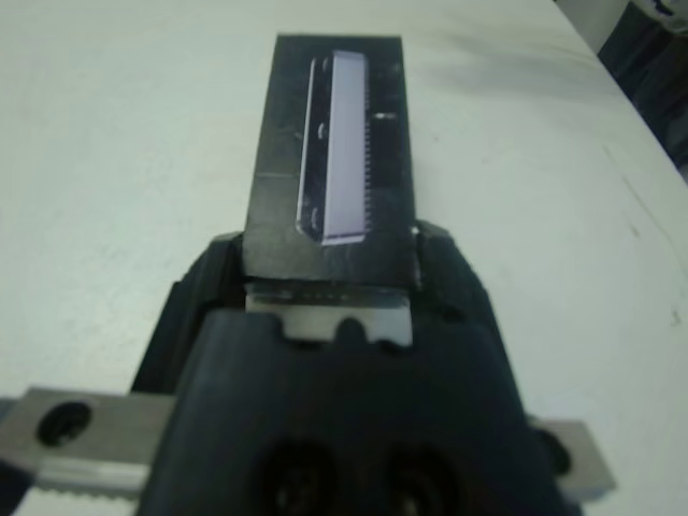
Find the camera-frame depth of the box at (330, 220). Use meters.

about 0.103 meters

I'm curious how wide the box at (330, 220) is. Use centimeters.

about 5.5 centimeters

